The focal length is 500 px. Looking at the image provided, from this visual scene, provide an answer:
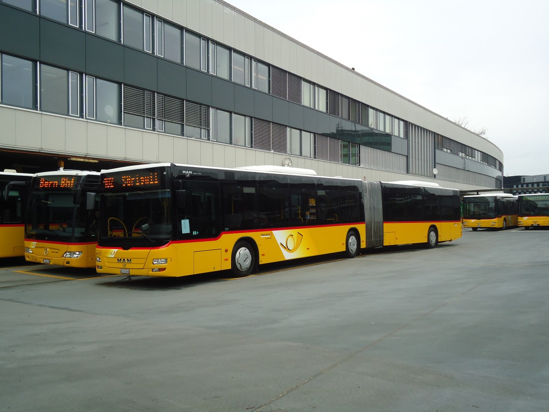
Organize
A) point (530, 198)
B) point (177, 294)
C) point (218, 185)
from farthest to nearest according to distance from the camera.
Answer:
point (530, 198) → point (218, 185) → point (177, 294)

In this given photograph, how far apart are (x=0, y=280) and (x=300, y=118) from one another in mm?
21762

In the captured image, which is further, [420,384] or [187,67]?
[187,67]

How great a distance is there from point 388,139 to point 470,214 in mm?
9192

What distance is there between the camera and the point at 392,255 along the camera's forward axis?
789 inches

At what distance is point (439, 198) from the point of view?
24.6 meters

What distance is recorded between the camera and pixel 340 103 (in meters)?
35.8

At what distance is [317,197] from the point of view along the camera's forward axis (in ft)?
55.7

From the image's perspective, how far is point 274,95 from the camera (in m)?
29.3

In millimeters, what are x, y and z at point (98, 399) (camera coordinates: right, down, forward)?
(-1561, 1715, 4410)

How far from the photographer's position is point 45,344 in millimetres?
6355

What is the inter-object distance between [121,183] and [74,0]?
11138 millimetres

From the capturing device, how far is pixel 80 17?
64.0 feet

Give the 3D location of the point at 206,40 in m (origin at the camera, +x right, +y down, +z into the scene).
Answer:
(-3.40, -8.21, 24.78)

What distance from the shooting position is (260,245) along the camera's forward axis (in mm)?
14258

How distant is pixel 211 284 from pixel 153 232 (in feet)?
6.52

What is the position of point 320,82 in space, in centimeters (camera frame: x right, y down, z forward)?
(312, -829, 3350)

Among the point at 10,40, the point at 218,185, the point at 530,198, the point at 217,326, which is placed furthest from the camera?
the point at 530,198

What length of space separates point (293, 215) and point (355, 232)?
4357mm

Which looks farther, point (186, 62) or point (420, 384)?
point (186, 62)

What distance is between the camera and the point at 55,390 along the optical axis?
184 inches

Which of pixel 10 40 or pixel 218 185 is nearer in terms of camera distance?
pixel 218 185

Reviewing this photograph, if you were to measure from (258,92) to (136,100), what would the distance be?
850cm
